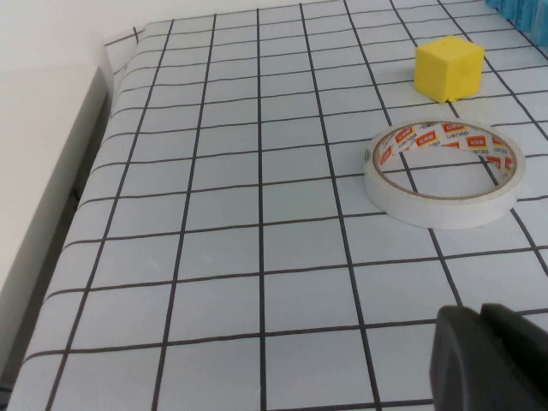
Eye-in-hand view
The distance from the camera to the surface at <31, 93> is 24 inches.
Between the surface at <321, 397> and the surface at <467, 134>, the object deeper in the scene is the surface at <467, 134>.
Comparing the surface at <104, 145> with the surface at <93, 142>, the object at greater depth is the surface at <93, 142>.
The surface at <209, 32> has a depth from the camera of 24 inches.
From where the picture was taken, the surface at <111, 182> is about 15 inches away.
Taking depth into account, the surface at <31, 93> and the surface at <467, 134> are 19 inches apart.
